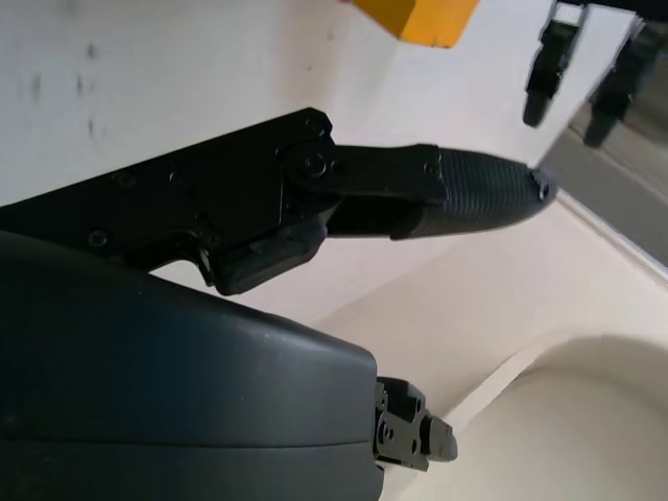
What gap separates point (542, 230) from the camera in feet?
3.334

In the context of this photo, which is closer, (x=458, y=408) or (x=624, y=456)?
(x=458, y=408)

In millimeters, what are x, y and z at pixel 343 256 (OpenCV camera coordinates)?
(2, 7, 580)

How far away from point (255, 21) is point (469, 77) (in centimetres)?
27.2

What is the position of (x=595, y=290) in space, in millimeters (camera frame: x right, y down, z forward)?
(603, 94, 971)

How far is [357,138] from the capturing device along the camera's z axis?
1.286ft

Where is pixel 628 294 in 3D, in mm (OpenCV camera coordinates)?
(691, 105, 981)

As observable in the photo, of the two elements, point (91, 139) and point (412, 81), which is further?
point (412, 81)

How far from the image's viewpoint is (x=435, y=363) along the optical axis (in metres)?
0.788

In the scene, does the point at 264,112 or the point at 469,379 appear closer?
the point at 264,112

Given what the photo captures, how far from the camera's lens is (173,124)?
0.261m

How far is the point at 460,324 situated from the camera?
2.774 ft

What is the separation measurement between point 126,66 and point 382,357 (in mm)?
649

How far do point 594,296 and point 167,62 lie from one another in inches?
40.58

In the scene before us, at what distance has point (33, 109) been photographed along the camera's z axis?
20.6 centimetres

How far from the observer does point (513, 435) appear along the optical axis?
32.81 inches

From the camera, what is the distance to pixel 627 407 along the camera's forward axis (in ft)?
3.042

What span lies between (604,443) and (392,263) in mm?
629

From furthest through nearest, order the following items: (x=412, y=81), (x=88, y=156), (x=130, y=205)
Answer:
1. (x=412, y=81)
2. (x=88, y=156)
3. (x=130, y=205)

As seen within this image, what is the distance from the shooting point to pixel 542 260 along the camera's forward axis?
97.4 cm

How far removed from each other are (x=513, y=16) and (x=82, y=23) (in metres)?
0.382

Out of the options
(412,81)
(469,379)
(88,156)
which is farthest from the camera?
(469,379)

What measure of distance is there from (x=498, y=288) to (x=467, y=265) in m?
0.087
